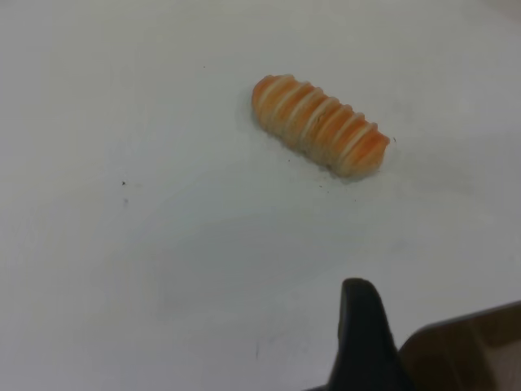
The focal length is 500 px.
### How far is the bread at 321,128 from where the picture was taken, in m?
About 0.465 meters from the camera.

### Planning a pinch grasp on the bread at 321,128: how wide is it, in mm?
roughly 61 millimeters

